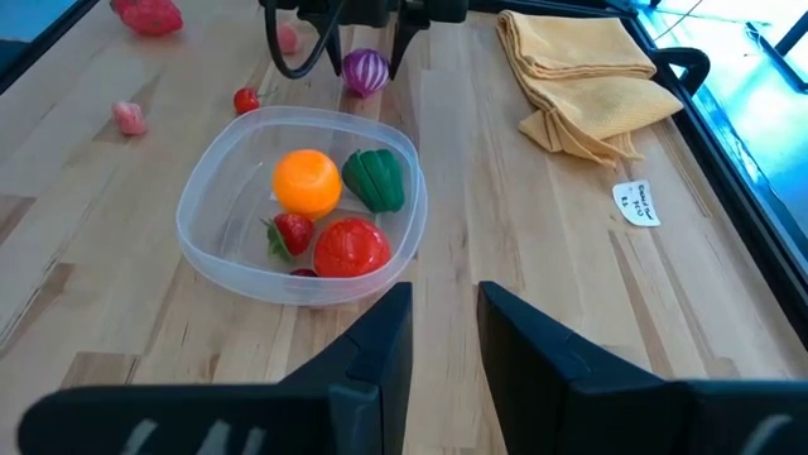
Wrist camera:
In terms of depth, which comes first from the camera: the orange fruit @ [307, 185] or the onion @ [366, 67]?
I'd say the orange fruit.
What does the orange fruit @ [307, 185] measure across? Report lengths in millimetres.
Around 51 millimetres across.
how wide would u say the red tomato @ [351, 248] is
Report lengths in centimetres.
Best guess: 5.2 centimetres.
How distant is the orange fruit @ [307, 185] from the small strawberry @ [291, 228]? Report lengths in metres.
Best guess: 0.034 metres.
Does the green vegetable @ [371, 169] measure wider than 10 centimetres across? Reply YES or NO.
NO.
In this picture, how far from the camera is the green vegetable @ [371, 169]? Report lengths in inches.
Around 13.0 inches.
